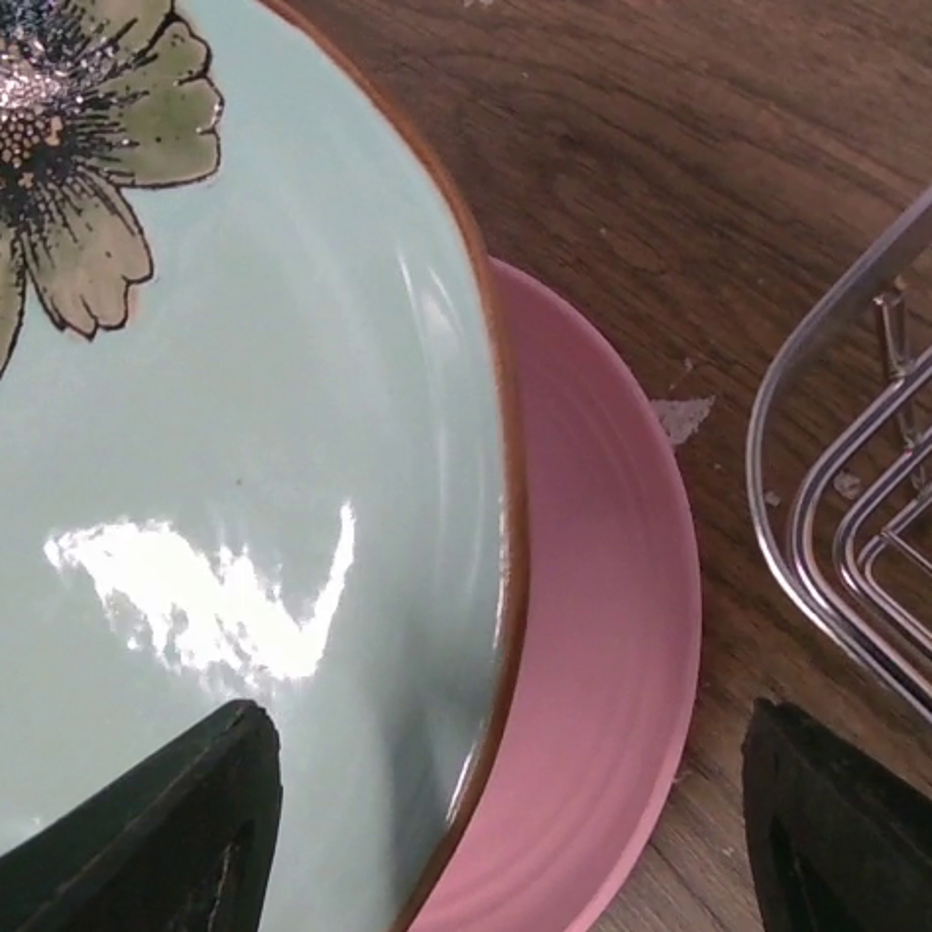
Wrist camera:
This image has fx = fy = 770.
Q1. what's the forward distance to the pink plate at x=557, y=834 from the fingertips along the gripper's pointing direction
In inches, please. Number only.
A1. 2.2

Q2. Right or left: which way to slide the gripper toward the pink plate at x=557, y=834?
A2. right

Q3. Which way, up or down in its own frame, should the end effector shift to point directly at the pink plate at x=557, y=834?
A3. down

